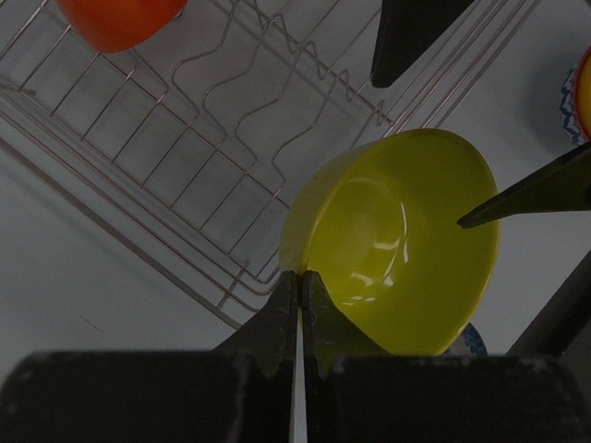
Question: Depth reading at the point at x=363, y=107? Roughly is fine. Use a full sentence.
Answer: The distance from the camera to the point at x=363, y=107 is 358 mm.

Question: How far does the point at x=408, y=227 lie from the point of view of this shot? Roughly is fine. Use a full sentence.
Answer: In camera coordinates, the point at x=408, y=227 has a depth of 217 mm.

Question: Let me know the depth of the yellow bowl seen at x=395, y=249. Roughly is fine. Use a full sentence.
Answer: The yellow bowl seen at x=395, y=249 has a depth from the camera of 218 mm.

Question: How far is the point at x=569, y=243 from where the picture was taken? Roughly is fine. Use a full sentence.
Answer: The camera is separated from the point at x=569, y=243 by 364 mm.

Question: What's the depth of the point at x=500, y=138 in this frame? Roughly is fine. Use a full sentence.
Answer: Measured from the camera, the point at x=500, y=138 is 362 mm away.

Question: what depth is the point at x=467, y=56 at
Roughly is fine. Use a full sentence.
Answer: In camera coordinates, the point at x=467, y=56 has a depth of 359 mm.

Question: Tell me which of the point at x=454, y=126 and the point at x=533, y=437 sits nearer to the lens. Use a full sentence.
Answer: Between the point at x=454, y=126 and the point at x=533, y=437, the lens is nearest to the point at x=533, y=437.

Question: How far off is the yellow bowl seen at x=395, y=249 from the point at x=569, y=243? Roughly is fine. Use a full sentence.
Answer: A string stretched from the point at x=569, y=243 to the yellow bowl seen at x=395, y=249 would measure 249 mm.

